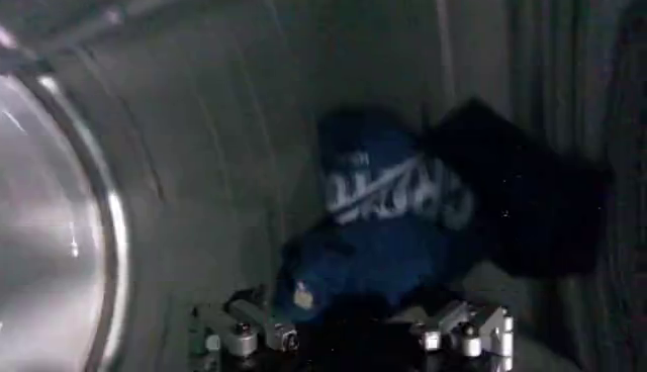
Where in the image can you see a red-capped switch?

not in frame

